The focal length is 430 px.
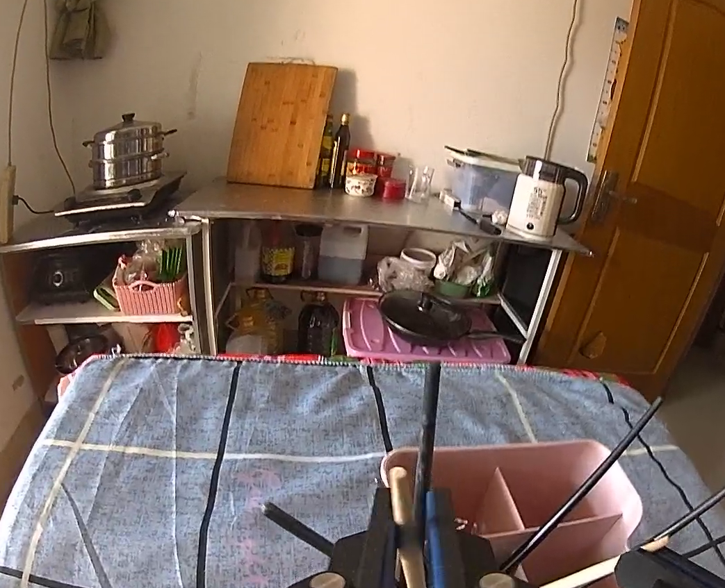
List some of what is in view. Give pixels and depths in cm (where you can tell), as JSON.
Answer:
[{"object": "blue plaid tablecloth", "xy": [158, 487], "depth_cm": 32.2}, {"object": "pink utensil caddy", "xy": [568, 487]}, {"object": "black chopstick", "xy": [429, 425]}, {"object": "pale wooden chopstick", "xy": [400, 498], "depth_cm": 10.4}, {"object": "wooden door", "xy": [672, 181], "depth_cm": 118.8}, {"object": "kettle", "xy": [543, 196], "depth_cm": 111.6}]

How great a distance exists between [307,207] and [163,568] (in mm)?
1039

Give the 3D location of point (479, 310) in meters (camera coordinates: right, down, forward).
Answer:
(0.428, 0.055, 1.541)

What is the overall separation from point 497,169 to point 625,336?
84.3 centimetres

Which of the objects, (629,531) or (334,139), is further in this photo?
(334,139)

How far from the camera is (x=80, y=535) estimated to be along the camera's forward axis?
258mm

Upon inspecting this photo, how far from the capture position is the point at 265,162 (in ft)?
4.599

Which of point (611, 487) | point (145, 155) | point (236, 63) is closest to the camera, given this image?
point (611, 487)

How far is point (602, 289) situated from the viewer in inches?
53.74

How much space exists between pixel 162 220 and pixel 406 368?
2.919 feet

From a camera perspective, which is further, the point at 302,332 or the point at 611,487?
the point at 302,332

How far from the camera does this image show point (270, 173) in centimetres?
141.5

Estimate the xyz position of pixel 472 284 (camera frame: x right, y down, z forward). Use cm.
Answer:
(40.0, -4.2, 154.4)

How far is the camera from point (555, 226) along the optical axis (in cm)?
116.3

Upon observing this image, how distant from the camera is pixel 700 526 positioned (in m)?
0.299

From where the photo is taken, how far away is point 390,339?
1.337 m

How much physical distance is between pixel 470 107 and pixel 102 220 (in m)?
1.246

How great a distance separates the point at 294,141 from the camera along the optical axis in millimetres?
1384
